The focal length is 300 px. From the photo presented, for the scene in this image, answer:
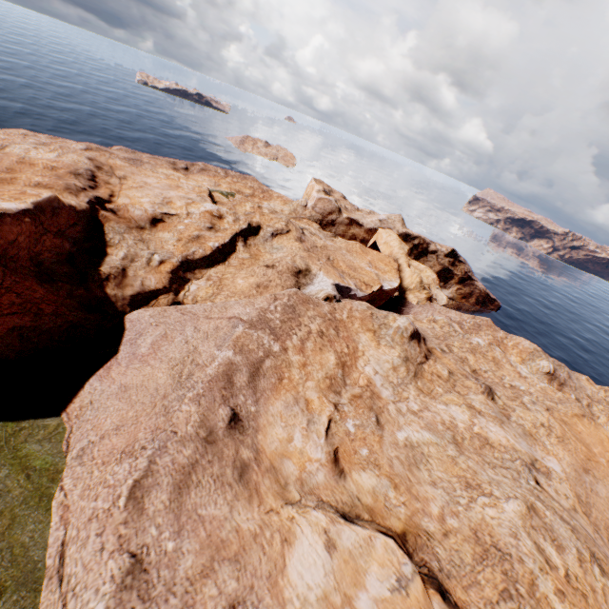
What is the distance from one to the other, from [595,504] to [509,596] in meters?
13.3

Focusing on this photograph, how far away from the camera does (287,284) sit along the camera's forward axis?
98.4ft

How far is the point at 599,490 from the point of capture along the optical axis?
22.0 m

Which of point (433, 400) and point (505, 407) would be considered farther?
point (505, 407)

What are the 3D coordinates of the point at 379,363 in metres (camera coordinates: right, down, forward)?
(6.31, 5.02, 25.72)

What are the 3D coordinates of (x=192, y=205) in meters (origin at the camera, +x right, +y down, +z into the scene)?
(-13.85, -12.32, 37.72)

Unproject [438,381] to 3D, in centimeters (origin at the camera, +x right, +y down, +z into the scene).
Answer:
(1186, 680, 2702)

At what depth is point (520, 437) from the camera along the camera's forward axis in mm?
23516

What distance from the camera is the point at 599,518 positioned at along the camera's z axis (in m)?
20.1

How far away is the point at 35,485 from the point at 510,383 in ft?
121

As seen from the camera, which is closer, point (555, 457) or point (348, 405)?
point (348, 405)

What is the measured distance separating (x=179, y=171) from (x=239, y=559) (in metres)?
53.5

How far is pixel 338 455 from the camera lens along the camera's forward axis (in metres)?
17.7

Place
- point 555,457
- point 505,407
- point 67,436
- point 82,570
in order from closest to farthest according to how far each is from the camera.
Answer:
point 82,570
point 67,436
point 555,457
point 505,407

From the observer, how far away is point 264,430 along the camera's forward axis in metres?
16.9

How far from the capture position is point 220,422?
15977 millimetres

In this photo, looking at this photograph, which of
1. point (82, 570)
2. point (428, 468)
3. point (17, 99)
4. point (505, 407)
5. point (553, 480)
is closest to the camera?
point (82, 570)

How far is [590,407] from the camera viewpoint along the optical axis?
133ft

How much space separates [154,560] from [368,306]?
1023 inches

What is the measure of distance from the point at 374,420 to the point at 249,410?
9005 millimetres

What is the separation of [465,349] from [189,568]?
107 ft

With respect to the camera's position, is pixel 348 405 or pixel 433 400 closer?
pixel 348 405

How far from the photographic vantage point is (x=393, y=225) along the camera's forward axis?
66.9 m
